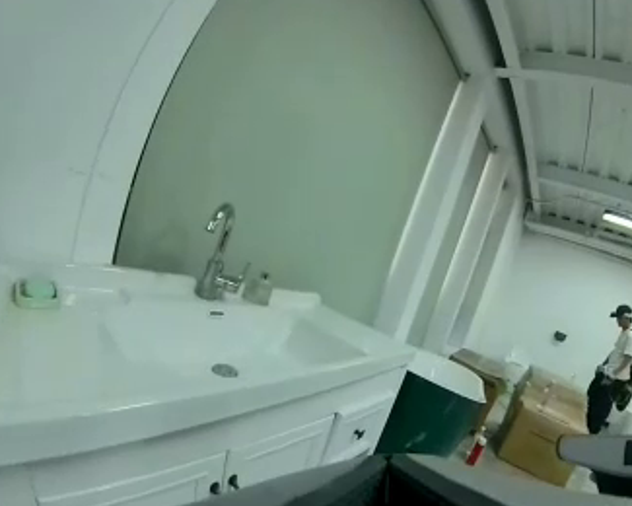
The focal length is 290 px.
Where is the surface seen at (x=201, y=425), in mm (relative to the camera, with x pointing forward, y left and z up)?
(378, 177, -239)

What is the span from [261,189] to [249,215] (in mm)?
103

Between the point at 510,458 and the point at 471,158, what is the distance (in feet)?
8.337

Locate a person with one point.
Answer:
(615, 364)

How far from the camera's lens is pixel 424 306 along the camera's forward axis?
247.3 centimetres

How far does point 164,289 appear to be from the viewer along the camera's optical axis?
2.507ft

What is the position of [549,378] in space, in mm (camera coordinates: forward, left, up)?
(1733, -1853, -954)

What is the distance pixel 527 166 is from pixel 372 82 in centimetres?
255.8

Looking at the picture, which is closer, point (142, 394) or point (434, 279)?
point (142, 394)

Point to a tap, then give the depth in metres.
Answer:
[218,248], 0.819 metres

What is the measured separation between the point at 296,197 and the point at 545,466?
239.1 centimetres

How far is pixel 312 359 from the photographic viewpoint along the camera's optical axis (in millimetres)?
892

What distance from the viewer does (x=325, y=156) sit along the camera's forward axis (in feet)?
4.257

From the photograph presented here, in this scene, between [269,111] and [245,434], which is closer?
[245,434]

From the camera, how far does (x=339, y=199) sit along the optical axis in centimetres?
142.1

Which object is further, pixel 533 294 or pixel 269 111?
pixel 533 294

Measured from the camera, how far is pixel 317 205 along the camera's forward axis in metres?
1.335

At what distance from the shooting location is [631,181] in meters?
2.158

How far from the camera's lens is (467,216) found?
8.746ft
